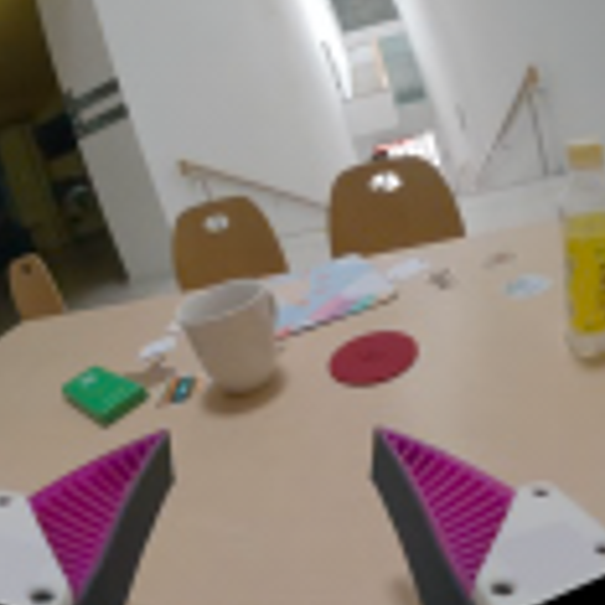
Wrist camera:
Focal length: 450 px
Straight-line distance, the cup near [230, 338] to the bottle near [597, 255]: 0.32 m.
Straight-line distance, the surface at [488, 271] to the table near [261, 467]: 0.37 m.
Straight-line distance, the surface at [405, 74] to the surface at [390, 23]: 0.78 m.
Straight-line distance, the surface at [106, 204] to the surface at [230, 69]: 2.16 m.
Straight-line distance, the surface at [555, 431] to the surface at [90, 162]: 4.16 m.
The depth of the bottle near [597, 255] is 0.29 m.
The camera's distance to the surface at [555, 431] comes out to 0.28 m.
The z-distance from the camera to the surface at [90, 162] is 3.62 m.
